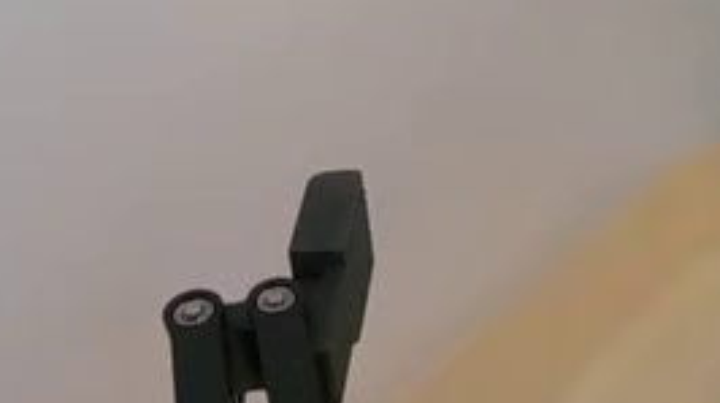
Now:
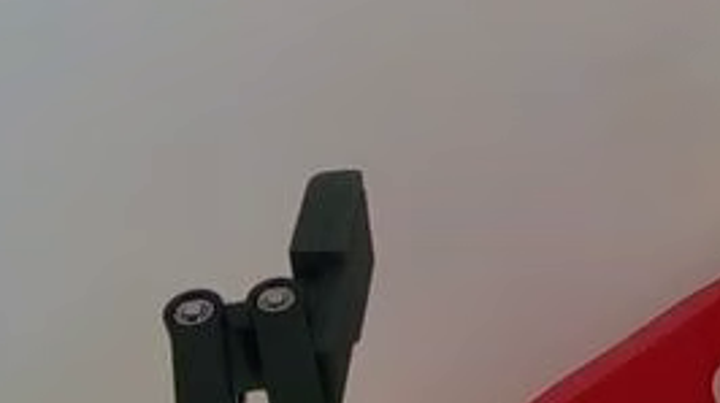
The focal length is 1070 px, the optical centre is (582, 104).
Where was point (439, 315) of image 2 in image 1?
out of view
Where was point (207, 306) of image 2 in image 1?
on the gripper
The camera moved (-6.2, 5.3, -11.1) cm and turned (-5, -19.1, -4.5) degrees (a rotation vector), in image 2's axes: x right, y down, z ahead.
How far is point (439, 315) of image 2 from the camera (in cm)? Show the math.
Match in image 1: out of view, so can't triangulate
Estimated depth: about 49.4 cm
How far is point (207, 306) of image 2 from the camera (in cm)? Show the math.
Match in image 1: it moves with the camera, so can't triangulate
Estimated depth: about 15.4 cm
